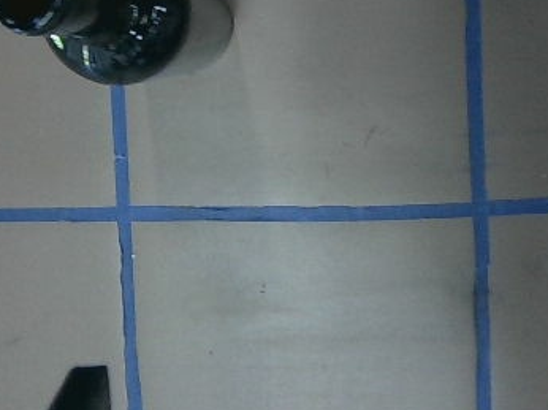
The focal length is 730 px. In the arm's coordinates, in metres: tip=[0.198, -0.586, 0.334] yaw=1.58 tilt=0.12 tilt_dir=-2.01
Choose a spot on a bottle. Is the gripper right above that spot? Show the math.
Bottle: pixel (114, 8)
Going straight down, the gripper lands at: (343, 176)
Offset right in the image ≈ -0.090 m
Offset up in the image ≈ 0.096 m
Image right, in the arm's axes = (cos(yaw), sin(yaw)) = (cos(1.58), sin(1.58)) = (-0.009, 1.000)
Image up, in the arm's axes = (-sin(yaw), cos(yaw)) = (-1.000, -0.009)
Move = offset right × image right + offset up × image up = -0.090 × (-0.009, 1.000) + 0.096 × (-1.000, -0.009) = (-0.095, -0.091) m
Target = tip + move = (0.198, -0.586) + (-0.095, -0.091) = (0.103, -0.677) m
Length of the move = √((-0.095)² + (-0.091)²) = 0.132 m
Lined up (within 0.02 m)? 0.132 ≥ 0.02, so no
